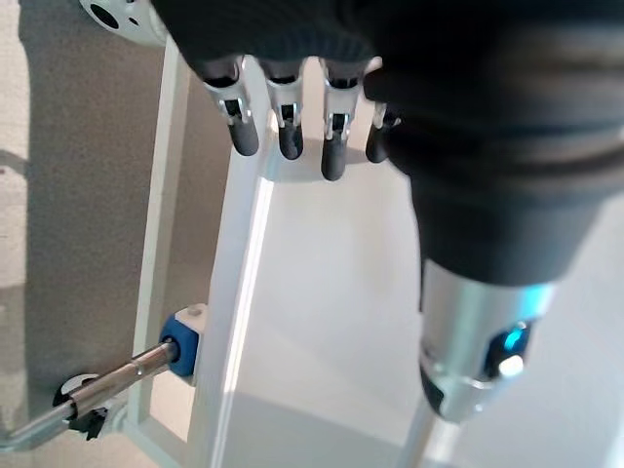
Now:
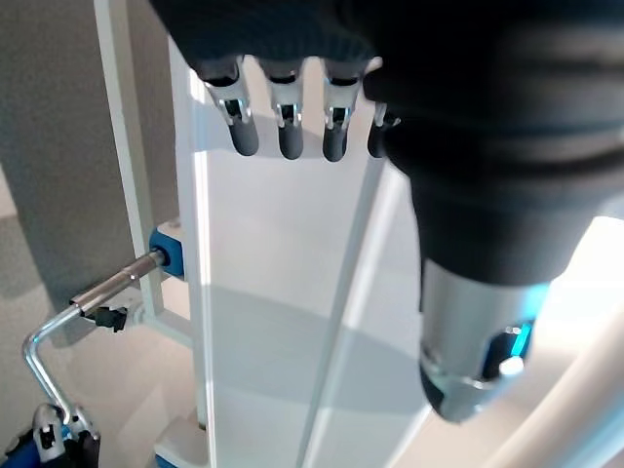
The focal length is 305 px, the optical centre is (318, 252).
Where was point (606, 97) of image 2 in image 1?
on the gripper
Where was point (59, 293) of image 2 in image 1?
[38, 382]
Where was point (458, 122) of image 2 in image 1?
on the gripper
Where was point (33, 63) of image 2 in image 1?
[87, 144]
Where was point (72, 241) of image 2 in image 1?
[71, 320]
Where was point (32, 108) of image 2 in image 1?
[74, 183]
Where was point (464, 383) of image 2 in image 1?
on the gripper
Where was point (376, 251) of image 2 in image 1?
hidden
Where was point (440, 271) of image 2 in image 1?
on the gripper
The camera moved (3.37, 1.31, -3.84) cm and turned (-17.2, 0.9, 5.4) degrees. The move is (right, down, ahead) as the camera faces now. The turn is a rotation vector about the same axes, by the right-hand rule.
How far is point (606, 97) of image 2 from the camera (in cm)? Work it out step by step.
Same point in image 1: it moves with the camera, so can't triangulate
Depth ≈ 3.9 cm
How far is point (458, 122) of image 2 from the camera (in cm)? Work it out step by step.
Same point in image 1: it moves with the camera, so can't triangulate
Depth ≈ 4.5 cm
